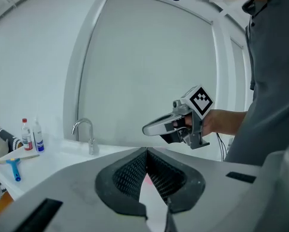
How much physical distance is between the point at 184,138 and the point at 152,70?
0.70 m

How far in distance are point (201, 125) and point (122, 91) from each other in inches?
26.50

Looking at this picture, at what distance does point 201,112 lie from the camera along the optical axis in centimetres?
20.2

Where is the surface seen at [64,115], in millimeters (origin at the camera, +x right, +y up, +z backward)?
(-595, -13, -541)

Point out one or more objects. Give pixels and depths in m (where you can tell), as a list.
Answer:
- blue brush [14, 169]
- faucet [92, 146]: 0.518 m
- spray bottle [39, 135]
- red-capped bottle [25, 133]

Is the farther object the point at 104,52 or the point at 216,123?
the point at 104,52

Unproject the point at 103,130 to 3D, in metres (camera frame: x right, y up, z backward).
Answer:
(-0.369, -0.137, -0.774)

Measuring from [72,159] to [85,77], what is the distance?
659 millimetres

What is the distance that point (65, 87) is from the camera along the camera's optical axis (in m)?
0.50

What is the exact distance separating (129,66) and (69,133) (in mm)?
772

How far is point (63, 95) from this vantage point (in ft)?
1.66

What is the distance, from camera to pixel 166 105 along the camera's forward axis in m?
0.83

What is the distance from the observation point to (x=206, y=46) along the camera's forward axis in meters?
0.81

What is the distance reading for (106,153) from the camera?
0.59 metres

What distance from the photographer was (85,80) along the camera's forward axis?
2.205ft

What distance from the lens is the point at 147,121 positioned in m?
0.82

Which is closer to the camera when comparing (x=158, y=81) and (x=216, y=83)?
(x=158, y=81)

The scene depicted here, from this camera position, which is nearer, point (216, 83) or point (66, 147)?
point (66, 147)
